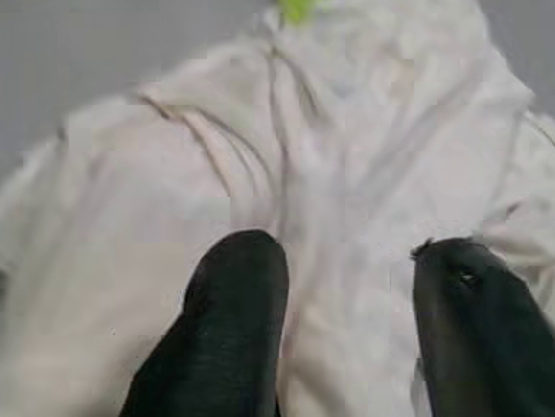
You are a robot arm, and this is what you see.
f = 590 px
The spot at pixel (429,365) — depth? Report lengths in millimeters. Leave out the unit.
Answer:
88
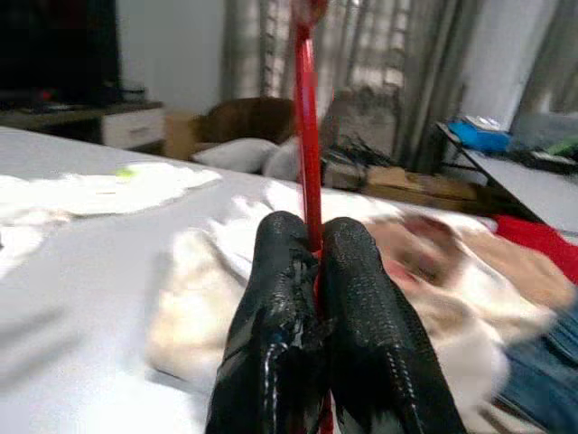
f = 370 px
The spot at pixel (277,250) — depth? Report lengths in millimeters. Leave out the unit.
Answer:
78
